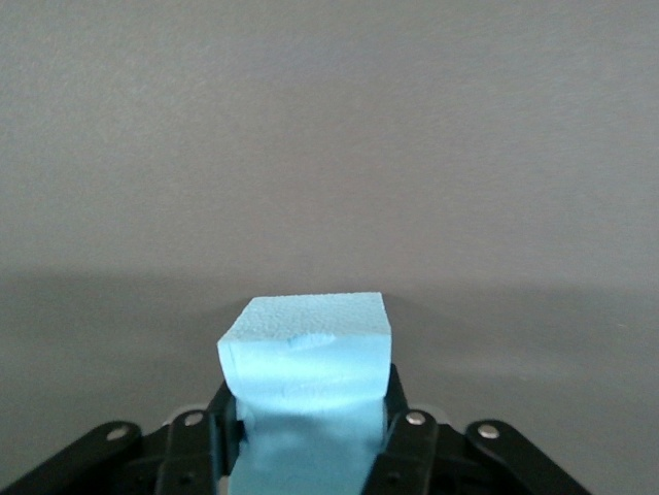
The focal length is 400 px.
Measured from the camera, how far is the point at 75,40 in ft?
0.57

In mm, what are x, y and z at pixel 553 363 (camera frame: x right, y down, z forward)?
(110, 57, 196)

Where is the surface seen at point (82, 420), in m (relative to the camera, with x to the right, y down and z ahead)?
(-0.124, 0.085, 0.196)

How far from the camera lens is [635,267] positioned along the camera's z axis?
0.626 ft

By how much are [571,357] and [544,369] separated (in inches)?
0.59

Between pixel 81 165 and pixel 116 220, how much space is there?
0.095ft

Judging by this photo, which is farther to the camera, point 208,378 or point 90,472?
point 208,378

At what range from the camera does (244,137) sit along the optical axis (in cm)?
18.0

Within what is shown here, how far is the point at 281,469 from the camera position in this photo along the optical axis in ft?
0.46

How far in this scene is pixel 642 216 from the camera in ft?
0.62

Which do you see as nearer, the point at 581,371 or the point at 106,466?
the point at 106,466

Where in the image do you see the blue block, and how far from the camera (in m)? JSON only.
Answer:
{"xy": [310, 356], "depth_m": 0.135}

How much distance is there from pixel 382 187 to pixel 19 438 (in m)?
0.22

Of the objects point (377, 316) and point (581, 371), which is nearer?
point (377, 316)

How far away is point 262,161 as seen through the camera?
182 millimetres

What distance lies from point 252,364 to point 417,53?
0.15m

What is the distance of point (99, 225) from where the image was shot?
18.4cm

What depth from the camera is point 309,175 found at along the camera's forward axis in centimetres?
18.3
